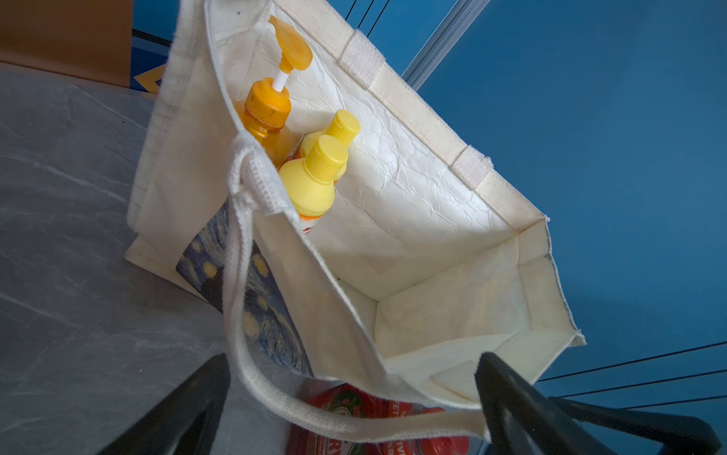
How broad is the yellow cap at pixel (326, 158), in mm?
26 millimeters
